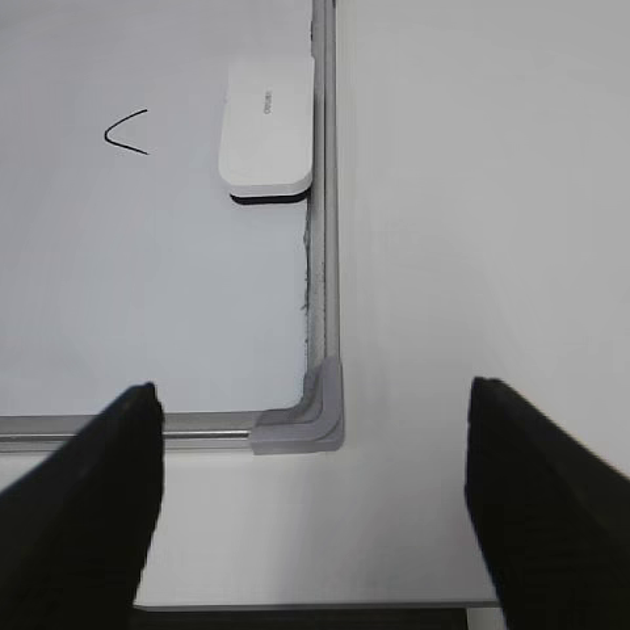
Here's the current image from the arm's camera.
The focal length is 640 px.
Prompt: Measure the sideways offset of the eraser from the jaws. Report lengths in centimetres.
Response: left: 2.2

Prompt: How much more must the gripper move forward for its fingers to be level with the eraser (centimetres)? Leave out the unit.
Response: 33.1

